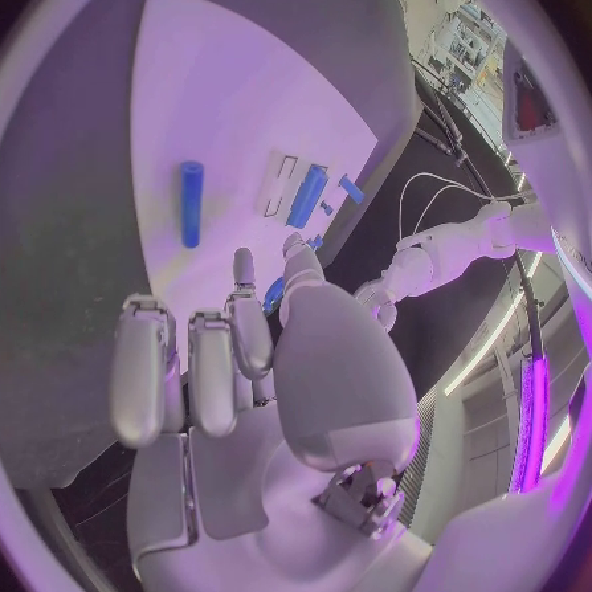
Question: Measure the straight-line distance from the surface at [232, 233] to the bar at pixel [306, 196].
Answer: 8.4 cm

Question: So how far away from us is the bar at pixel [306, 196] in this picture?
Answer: 18.1 cm

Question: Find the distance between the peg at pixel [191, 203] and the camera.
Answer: 9.1 cm

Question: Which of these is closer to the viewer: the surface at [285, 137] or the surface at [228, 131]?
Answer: the surface at [228, 131]

